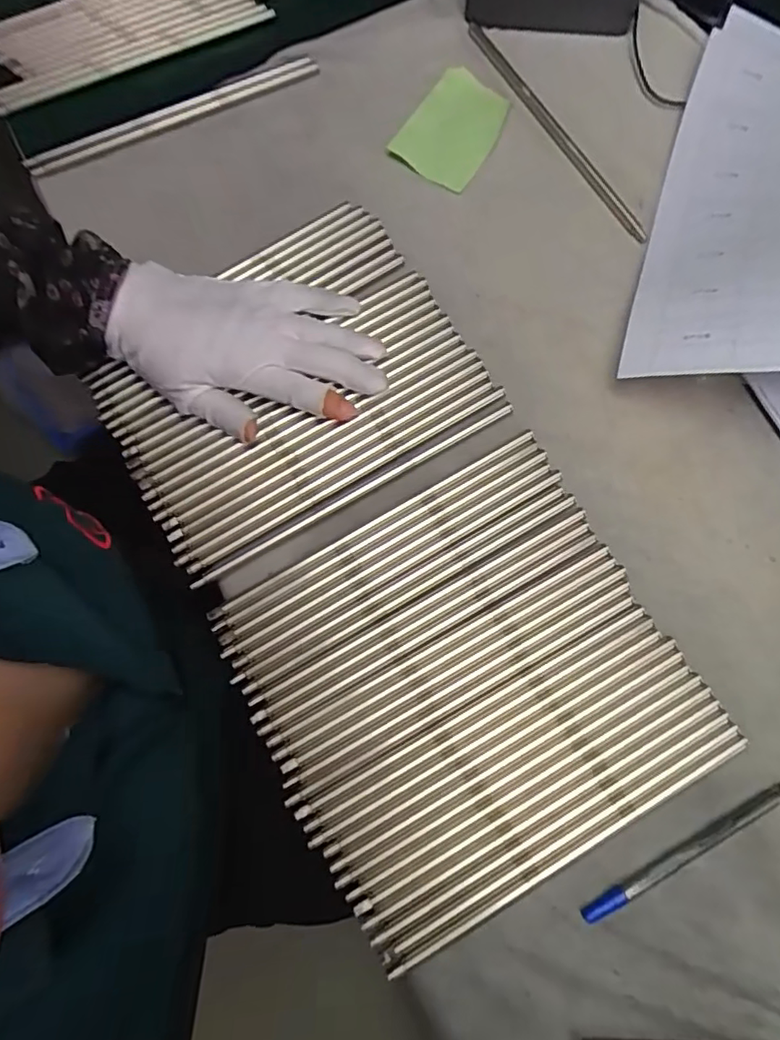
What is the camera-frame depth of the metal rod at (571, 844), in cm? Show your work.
Edge pixels: (382, 955), (734, 727)
Actual size across the view ≈ 22.3 cm
Size in the image = √((734 - 382)² + (955 - 727)²) = 419 px
Focal length ≈ 580 px
Depth = focal length × actual size / size in the image = 580 × 22.3 / 419 = 30.9 cm
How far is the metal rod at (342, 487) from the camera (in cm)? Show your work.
Edge pixels: (178, 566), (495, 390)
Actual size across the view ≈ 22.6 cm
Size in the image = √((495 - 178)² + (566 - 390)²) = 363 px
Depth = focal length × actual size / size in the image = 580 × 22.6 / 363 = 36.1 cm
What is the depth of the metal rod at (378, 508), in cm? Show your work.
Edge pixels: (221, 591), (518, 422)
Actual size across the view ≈ 20.9 cm
Size in the image = √((518 - 221)² + (591 - 422)²) = 342 px
Depth = focal length × actual size / size in the image = 580 × 20.9 / 342 = 35.4 cm
